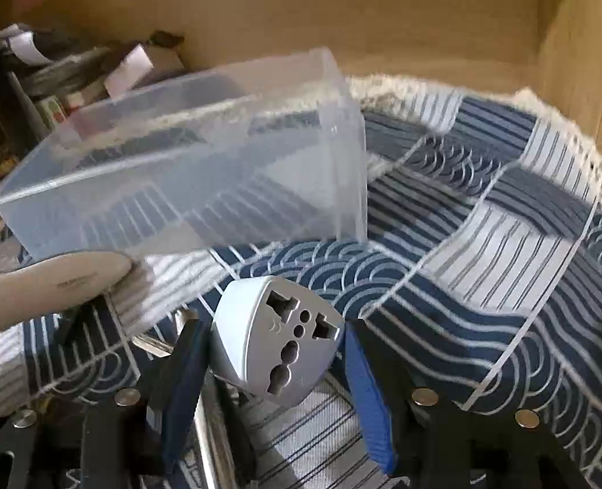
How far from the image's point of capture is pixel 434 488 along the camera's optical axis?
51 mm

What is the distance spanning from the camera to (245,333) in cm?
9.9

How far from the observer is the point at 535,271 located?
0.502 ft

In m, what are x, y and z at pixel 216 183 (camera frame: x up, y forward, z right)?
(0.032, 0.180, -0.044)

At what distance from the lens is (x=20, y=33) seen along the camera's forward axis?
249mm

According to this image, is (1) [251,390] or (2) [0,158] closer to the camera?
(1) [251,390]

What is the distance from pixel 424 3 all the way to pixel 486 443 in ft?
1.284

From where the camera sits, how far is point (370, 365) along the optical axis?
0.305 ft

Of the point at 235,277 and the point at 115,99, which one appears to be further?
the point at 115,99

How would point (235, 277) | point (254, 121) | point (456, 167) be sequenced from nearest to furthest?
point (235, 277)
point (456, 167)
point (254, 121)

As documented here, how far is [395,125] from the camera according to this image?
301mm

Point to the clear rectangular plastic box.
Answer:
[190, 161]

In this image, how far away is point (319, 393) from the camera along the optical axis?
0.142 m

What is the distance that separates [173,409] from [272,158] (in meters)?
0.126

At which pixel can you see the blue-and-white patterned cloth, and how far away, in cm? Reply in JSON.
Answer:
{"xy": [541, 230], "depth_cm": 17.8}

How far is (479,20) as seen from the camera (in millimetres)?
295

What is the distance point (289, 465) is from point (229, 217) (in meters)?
0.133

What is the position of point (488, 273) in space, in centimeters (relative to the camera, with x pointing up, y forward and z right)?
(-1.5, 17.0, 10.0)

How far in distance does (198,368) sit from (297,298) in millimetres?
37
